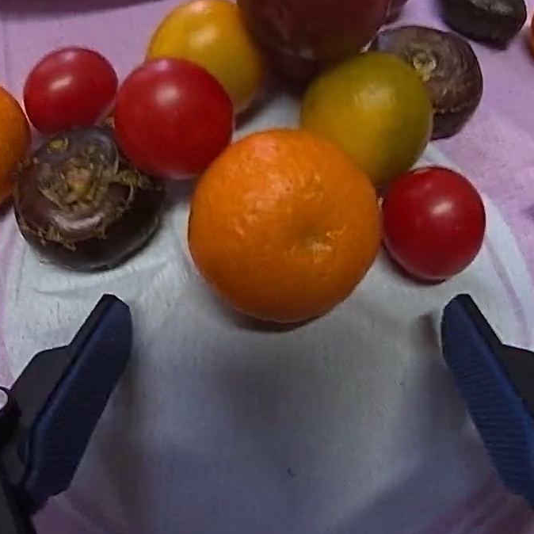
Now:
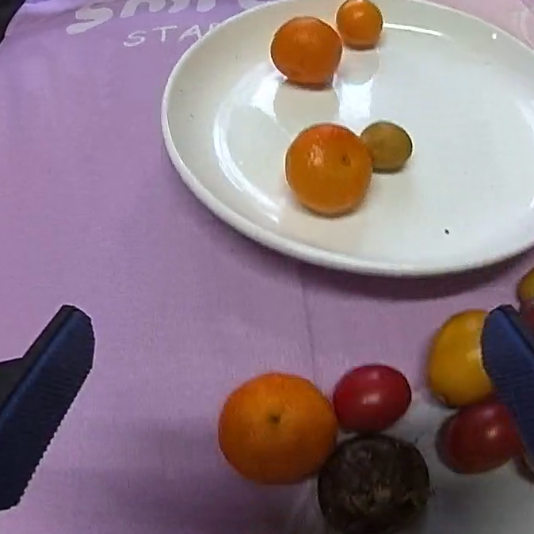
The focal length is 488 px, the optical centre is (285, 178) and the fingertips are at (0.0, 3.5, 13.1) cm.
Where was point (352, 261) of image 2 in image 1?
out of view
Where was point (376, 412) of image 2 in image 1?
[70, 97]
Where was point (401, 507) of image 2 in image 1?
[116, 199]
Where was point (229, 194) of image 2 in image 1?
out of view
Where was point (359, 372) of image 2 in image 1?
[48, 60]
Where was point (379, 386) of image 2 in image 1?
[72, 67]
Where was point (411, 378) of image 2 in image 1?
[120, 69]
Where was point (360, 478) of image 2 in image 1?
[52, 167]
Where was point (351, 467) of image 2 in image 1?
[41, 160]
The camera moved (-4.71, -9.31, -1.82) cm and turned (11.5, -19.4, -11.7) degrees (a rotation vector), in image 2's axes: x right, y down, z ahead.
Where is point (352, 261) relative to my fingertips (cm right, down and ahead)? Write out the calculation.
Same point in image 1: out of view, so can't triangulate
Depth ≈ 19.3 cm
Right of the camera = (x - centre x) × depth / focal length = (352 - 285) × 19.3 / 488 = 2.6 cm
Down from the camera = (y - centre y) × depth / focal length = (261 - 178) × 19.3 / 488 = 3.3 cm
From the fingertips = (right, down, depth) - fingertips = (2.6, 3.3, 19.3) - (0.0, 3.5, 13.1) = (2.6, -0.2, 6.2) cm
Would closing now pinch that exact spot? no
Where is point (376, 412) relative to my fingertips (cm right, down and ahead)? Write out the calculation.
Same point in image 1: (70, 97)
Lens distortion: too large to triangulate
Depth ≈ 16.7 cm
Right of the camera ≈ 3.4 cm
Down from the camera ≈ 8.8 cm
From the fingertips = (right, down, depth) - fingertips = (3.4, 8.8, 16.7) - (0.0, 3.5, 13.1) = (3.4, 5.3, 3.6) cm
Would closing now pinch that exact spot? no
